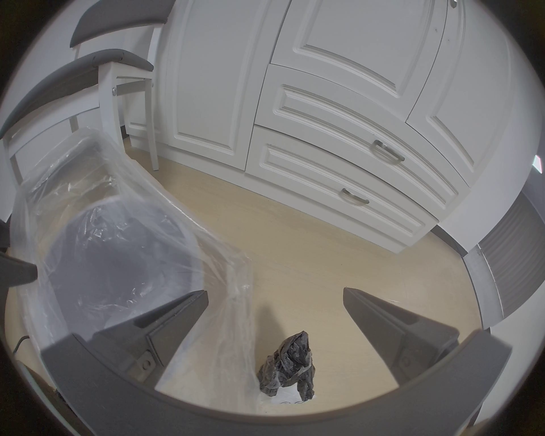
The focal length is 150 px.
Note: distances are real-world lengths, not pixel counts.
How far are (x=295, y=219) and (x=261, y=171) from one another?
21.8 cm

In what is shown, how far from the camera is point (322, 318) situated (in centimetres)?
32.6

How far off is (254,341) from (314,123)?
1.841 ft

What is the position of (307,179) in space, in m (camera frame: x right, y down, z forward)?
(0.119, -0.132, 0.487)

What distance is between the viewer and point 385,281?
45.4 centimetres

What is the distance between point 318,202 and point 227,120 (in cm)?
43.2

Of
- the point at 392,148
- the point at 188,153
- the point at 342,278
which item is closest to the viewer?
the point at 392,148

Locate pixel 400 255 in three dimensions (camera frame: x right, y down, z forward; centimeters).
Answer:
(63.9, 18.7, 58.2)

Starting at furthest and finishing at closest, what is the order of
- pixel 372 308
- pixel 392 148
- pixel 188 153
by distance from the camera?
pixel 188 153
pixel 392 148
pixel 372 308

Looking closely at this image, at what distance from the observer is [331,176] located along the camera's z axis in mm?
451

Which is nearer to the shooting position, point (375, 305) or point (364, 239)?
point (375, 305)

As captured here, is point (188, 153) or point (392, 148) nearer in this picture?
point (392, 148)

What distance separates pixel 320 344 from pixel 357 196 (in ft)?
1.484

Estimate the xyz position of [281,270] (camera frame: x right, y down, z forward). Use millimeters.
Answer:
(24, 146, 399)

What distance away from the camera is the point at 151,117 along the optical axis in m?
0.378

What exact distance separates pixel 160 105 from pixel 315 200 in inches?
29.12

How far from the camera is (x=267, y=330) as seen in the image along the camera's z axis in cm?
28.4

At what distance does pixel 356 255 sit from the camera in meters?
0.511

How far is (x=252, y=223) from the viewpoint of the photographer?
48.9 cm

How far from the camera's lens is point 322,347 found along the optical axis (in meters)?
0.275

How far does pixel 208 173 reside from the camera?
0.602m

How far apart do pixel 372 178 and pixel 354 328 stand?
1.470 feet

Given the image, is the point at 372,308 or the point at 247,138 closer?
the point at 372,308
